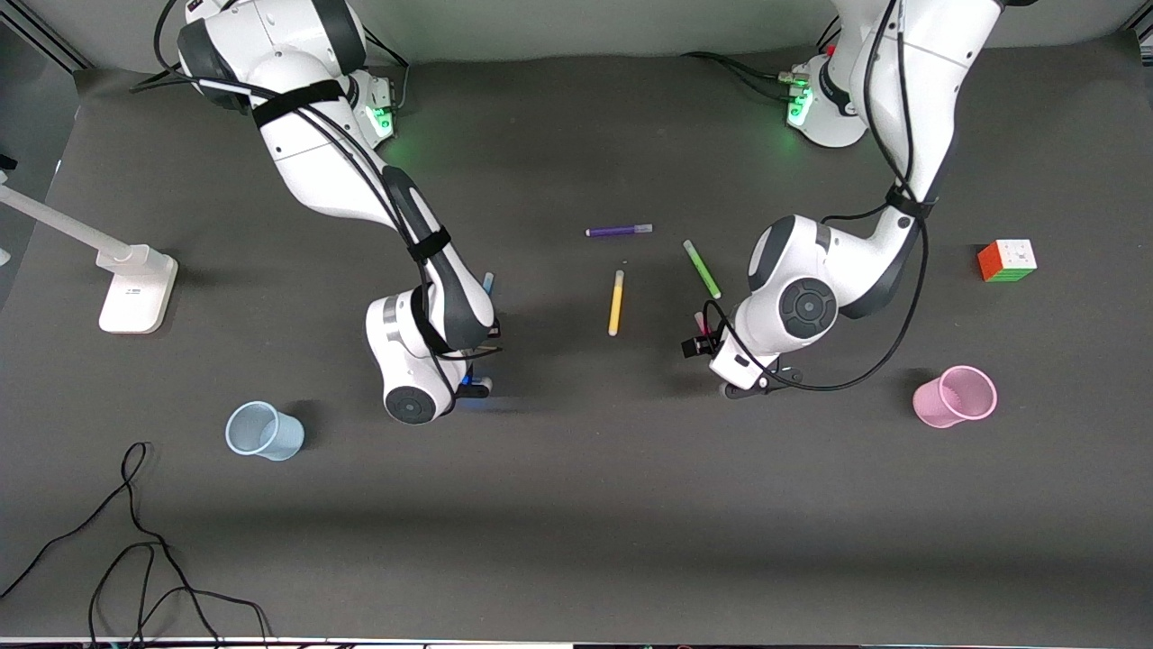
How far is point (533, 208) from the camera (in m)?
1.204
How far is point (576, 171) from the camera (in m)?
1.222
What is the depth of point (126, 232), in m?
1.238
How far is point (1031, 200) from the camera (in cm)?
116.1
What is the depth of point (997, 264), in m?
1.087
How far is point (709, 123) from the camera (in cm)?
126.2
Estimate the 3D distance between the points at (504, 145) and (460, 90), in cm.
18.9
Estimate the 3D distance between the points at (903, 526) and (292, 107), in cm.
107.1
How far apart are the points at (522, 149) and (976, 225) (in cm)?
92.1
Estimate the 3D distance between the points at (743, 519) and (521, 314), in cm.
53.9
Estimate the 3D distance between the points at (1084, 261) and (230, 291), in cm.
165.1
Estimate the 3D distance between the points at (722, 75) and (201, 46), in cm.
101.3
